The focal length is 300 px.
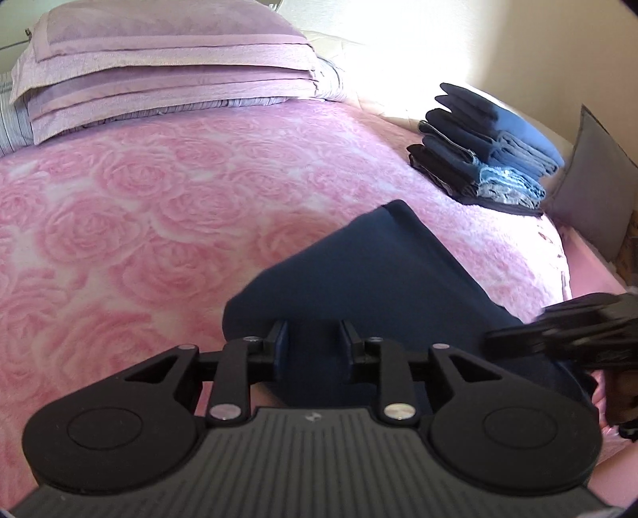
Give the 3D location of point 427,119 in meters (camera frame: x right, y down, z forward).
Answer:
(0.255, -0.328, 0.604)

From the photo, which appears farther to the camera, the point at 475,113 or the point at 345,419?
the point at 475,113

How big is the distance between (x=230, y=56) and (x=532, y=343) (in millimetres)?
703

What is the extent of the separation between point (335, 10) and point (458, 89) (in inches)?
38.98

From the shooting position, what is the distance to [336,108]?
0.874 meters

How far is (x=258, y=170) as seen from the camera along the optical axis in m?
0.413

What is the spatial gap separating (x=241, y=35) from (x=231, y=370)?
701 mm

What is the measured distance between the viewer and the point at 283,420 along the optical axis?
0.061 meters

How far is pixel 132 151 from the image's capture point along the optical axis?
0.377m

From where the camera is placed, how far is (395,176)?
1.760ft

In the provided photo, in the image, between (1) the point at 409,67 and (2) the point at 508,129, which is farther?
(1) the point at 409,67

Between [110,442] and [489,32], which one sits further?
[489,32]

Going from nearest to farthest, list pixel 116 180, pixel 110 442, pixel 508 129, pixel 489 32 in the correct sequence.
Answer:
pixel 110 442 < pixel 116 180 < pixel 508 129 < pixel 489 32

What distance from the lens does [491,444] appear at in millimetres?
46

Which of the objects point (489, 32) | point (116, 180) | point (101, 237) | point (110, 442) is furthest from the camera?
point (489, 32)

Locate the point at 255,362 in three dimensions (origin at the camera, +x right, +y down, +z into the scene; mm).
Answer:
(-20, 34, 95)

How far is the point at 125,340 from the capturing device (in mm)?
169

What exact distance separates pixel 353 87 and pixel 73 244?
1.032 meters

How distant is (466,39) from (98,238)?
1312mm

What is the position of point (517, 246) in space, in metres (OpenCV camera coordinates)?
(0.363, -0.028, 0.454)

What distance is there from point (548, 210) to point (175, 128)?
1020 mm

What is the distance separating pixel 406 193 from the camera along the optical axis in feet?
1.574

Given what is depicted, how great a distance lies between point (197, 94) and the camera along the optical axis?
1.784 feet
